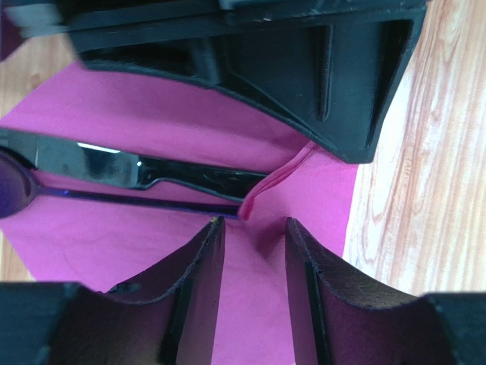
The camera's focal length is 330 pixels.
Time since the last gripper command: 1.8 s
Q: Follow the gripper's pointing line: does it get within 33 millimeters of the spot seen at (103, 163)? True or false?
A: False
Q: Is the napkin seen at (156, 113) to the gripper's left or to its right?
A: Left
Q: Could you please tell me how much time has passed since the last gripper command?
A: It has been 1.8 s since the last gripper command.
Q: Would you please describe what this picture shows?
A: Two dark gripper fingers reach towards a bright pink cloth on a light wood-grain surface, with dark, shiny utensil-like items lying on the cloth and a large black mechanical part above them.
Q: Compute the distance along the gripper's forward axis from the finger tips to the spot seen at (103, 163).
A: 35 millimeters
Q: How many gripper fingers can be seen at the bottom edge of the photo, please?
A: There are two gripper fingers at the bottom edge.
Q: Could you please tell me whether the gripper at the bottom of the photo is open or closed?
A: The gripper is slightly open, with a narrow gap between its fingertips.
